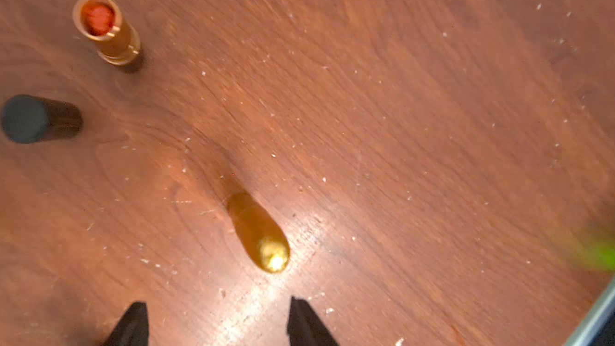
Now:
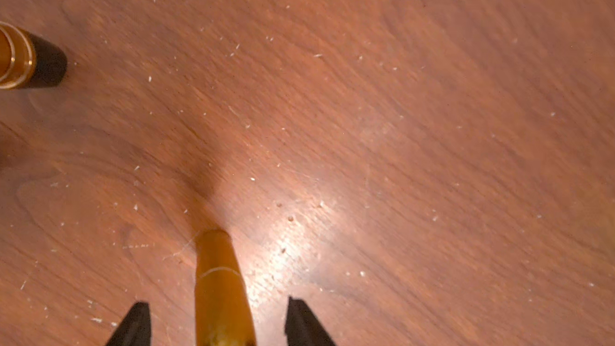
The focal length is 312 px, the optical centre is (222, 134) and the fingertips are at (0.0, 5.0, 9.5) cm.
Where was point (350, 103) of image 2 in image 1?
[347, 104]
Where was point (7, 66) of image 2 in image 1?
[124, 49]
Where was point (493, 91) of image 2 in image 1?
[450, 104]
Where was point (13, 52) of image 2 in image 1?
[131, 39]
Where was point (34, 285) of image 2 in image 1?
[99, 227]
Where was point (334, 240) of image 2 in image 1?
[333, 209]
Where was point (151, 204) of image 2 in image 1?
[196, 169]
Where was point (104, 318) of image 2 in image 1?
[150, 260]
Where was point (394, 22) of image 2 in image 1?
[380, 48]
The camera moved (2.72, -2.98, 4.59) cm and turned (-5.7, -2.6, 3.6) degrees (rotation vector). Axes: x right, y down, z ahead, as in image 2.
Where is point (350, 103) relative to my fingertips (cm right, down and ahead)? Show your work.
Match in image 1: (347, 104)
Lens distortion: small
Corrected for the turn = (347, 104) rotated by (5.7, 2.6, -3.6) degrees = (363, 63)
Parallax in y = 63 - 103 = -40 px
Pixels from centre = 63 - 134 = -71 px
Depth = (focal length × move down - pixels from centre × move ahead) / parallax = (312 × (-2.98) - (-71) × 4.59) / (-40) = (-929.76 - (-325.89)) / (-40) = -603.87 / (-40) = 15.1 cm
Right of the camera = (x - centre x) × depth / focal length = (350 - 222) × 15.1 / 312 = 6.2 cm
Down from the camera = (y - centre y) × depth / focal length = (103 - 134) × 15.1 / 312 = -1.5 cm
From the fingertips = (right, down, depth) - fingertips = (6.2, -1.5, 15.1) - (0.0, 5.0, 9.5) = (6.2, -6.5, 5.6) cm
Between the fingers? no
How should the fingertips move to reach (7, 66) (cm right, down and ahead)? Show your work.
Match in image 1: (124, 49)
Lens distortion: small
Corrected for the turn = (124, 49) rotated by (5.7, 2.6, -3.6) degrees = (130, 22)
Parallax in x = 130 - 7 = 123 px
Pixels from centre = 130 - 222 = -92 px
Depth = (focal length × move right - pixels from centre × move ahead) / parallax = (312 × 2.72 - (-92) × 4.59) / 123 = (848.64 - (-422.28)) / 123 = 1270.92 / 123 = 10.3 cm
Right of the camera = (x - centre x) × depth / focal length = (7 - 222) × 10.3 / 312 = -7.1 cm
Down from the camera = (y - centre y) × depth / focal length = (66 - 134) × 10.3 / 312 = -2.2 cm
From the fingertips = (right, down, depth) - fingertips = (-7.1, -2.2, 10.3) - (0.0, 5.0, 9.5) = (-7.1, -7.2, 0.8) cm
Between the fingers? no
